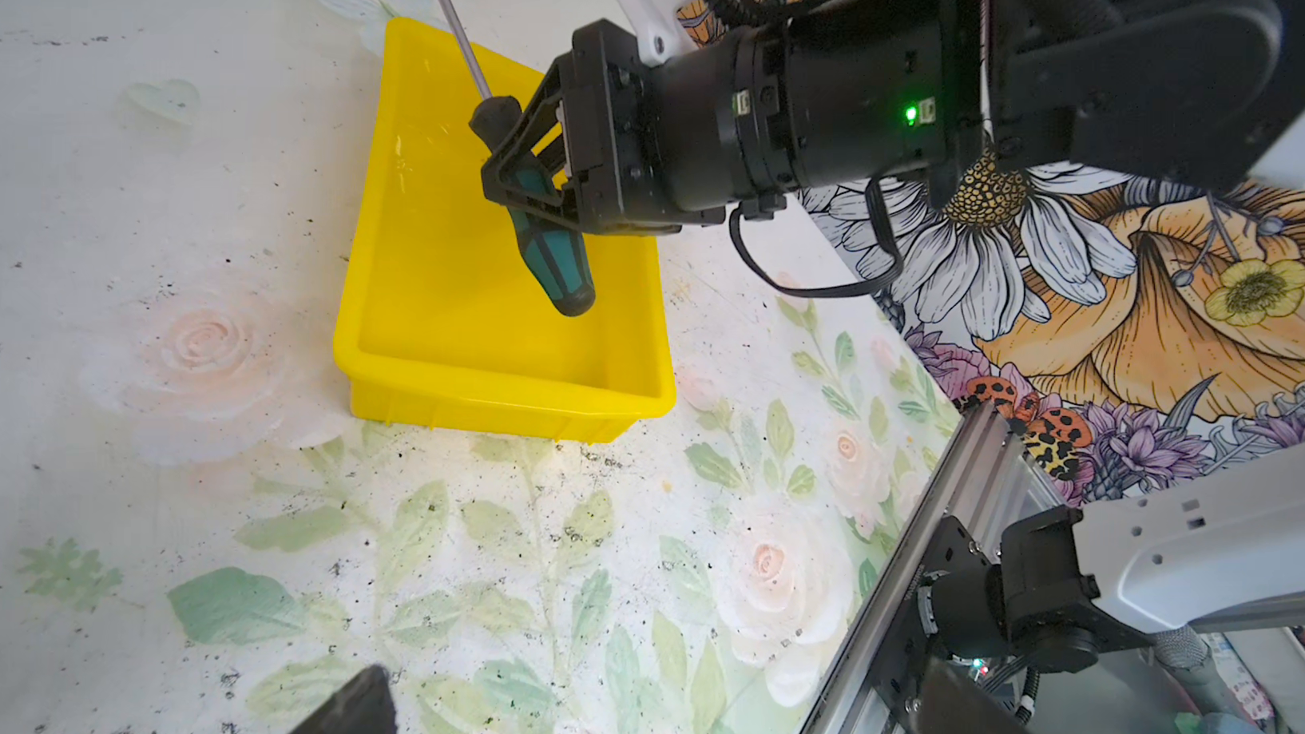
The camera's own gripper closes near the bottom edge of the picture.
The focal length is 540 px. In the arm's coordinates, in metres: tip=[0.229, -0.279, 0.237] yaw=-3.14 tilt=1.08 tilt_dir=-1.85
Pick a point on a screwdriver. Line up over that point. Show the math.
Screwdriver: at (549, 253)
Spot straight below the gripper: (444, 732)
Error right in the image ≈ -0.007 m, ignoring height (the point only appears right of the landing spot because of the viewpoint)
Error up in the image ≈ 0.193 m
Image right, in the arm's axes = (cos(yaw), sin(yaw)) = (cos(-3.14), sin(-3.14)) = (-1.000, -0.002)
Image up, in the arm's axes = (-sin(yaw), cos(yaw)) = (0.002, -1.000)
Move = error right * image right + error up * image up = -0.007 * (-1.000, -0.002) + 0.193 * (0.002, -1.000) = (0.007, -0.193) m
New position = tip + move = (0.229, -0.279) + (0.007, -0.193) = (0.236, -0.472) m
Length of the move = sqrt(0.007^2 + (-0.193)^2) = 0.193 m
Lined up before the move (within 0.02 m)? 0.193 >= 0.02, so no
